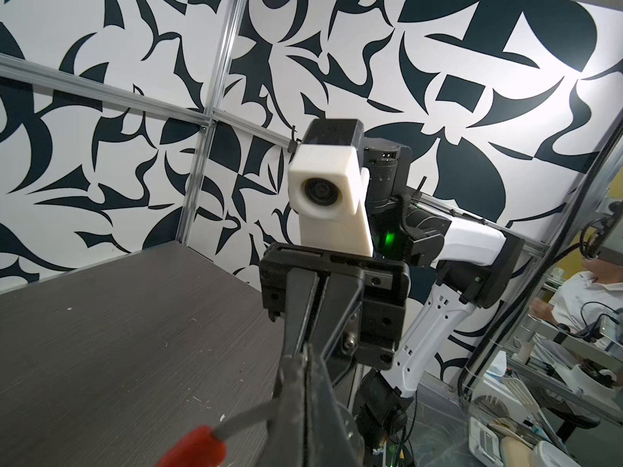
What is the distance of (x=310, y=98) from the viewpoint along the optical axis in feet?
2.504

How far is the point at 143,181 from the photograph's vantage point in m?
0.750

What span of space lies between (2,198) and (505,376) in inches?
50.28

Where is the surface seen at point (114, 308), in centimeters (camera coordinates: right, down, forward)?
(-44.6, 15.8, 58.2)

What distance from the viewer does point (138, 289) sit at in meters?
0.663

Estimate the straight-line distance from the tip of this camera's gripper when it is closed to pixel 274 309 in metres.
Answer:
0.118

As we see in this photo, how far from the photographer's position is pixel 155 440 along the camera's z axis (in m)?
0.408

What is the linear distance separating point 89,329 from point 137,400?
0.621 feet

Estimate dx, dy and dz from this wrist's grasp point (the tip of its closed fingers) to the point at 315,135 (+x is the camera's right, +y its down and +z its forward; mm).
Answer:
(6, -94, 36)

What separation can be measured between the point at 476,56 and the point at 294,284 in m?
0.759

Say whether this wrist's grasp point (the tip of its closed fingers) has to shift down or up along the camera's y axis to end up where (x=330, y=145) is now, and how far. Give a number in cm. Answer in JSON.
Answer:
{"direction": "up", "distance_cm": 8.8}

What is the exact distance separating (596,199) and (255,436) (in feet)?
2.742

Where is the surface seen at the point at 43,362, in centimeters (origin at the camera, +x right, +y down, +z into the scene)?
(-45.4, 20.3, 43.7)

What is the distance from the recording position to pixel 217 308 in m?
0.712

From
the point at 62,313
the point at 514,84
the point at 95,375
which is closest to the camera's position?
the point at 95,375

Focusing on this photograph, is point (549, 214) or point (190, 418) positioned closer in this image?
point (190, 418)

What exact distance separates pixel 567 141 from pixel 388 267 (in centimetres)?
72.7

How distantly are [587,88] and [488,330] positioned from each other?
575 millimetres

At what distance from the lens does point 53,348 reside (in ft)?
1.516

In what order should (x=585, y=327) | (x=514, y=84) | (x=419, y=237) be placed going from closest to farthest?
(x=419, y=237) → (x=514, y=84) → (x=585, y=327)

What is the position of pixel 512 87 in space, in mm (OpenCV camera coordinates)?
(476, -324, 620)

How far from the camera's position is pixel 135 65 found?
23.38 inches

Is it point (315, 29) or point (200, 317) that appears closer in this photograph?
point (200, 317)

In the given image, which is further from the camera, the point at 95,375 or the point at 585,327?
the point at 585,327

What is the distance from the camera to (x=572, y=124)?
23.63 inches

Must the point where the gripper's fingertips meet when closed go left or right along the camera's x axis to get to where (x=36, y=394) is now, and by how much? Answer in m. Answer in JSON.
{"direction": "left", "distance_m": 0.419}

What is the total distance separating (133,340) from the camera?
1.750 ft
